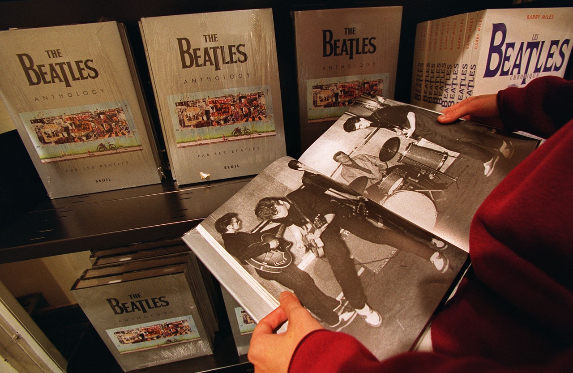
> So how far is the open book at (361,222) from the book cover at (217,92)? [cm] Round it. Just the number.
37
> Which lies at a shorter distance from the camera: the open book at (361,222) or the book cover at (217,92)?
open book
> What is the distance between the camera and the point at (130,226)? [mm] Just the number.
550
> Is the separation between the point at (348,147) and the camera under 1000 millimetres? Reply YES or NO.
YES
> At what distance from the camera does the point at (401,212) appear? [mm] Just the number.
501
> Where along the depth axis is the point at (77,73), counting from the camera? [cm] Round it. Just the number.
58
